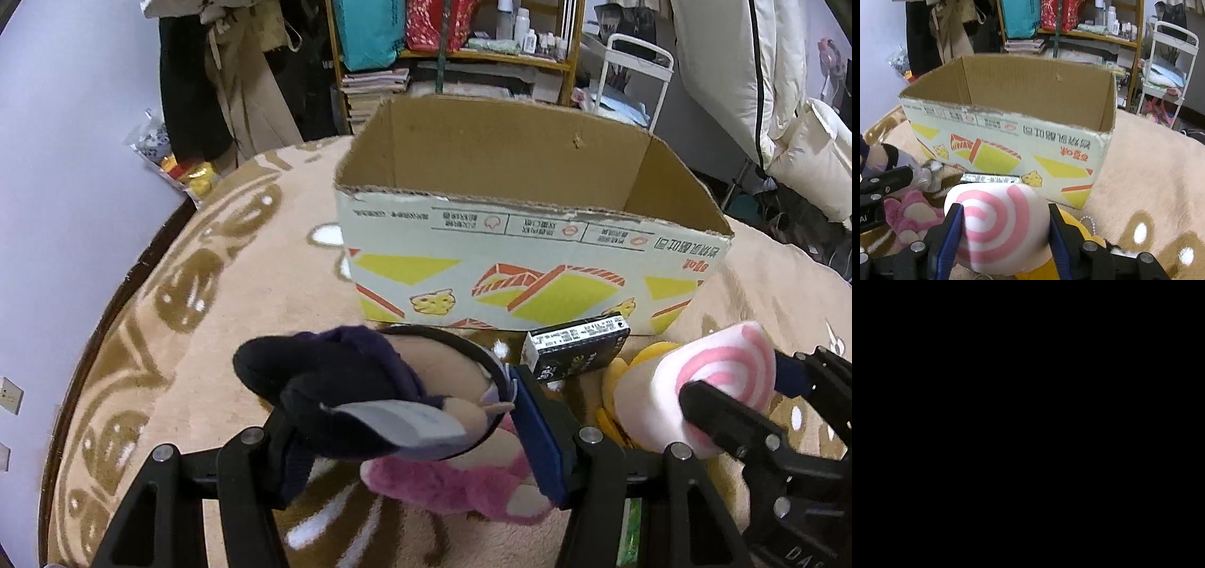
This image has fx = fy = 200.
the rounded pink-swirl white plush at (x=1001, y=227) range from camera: 3.5 inches
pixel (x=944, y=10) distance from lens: 30.9 inches
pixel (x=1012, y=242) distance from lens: 3.3 inches
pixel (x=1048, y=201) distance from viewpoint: 8.9 inches
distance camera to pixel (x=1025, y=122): 6.4 inches
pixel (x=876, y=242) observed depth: 7.0 inches
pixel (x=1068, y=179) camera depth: 7.4 inches
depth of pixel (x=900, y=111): 15.8 inches
